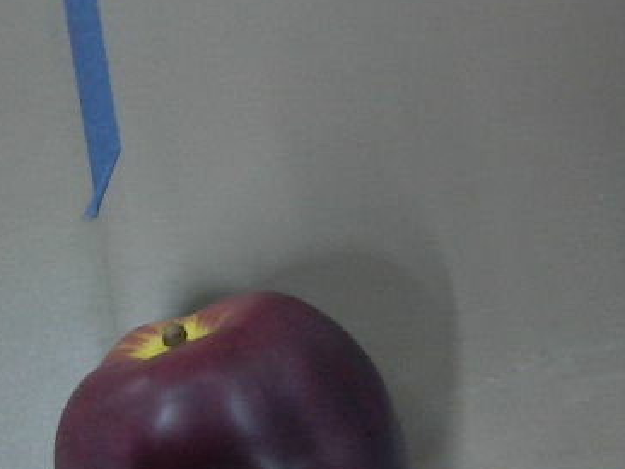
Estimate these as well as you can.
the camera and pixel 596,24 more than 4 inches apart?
Yes.

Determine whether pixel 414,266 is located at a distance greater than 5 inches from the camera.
Yes.

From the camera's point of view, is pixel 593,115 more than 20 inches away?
No.

